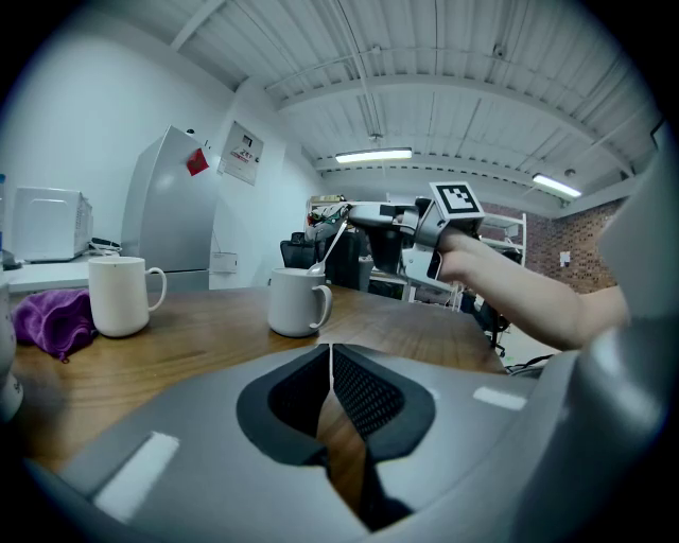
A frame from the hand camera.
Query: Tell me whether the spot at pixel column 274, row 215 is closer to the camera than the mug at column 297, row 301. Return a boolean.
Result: False
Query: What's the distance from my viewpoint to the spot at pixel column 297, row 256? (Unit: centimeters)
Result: Roughly 183.4 centimeters from the viewpoint.
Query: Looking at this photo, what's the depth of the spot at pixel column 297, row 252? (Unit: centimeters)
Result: The depth is 181.1 centimeters.
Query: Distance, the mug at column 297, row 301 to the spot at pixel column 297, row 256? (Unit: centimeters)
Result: roughly 168.0 centimeters
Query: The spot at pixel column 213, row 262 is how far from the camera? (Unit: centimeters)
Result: 127.4 centimeters.
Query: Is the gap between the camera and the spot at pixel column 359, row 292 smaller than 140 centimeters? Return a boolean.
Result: True
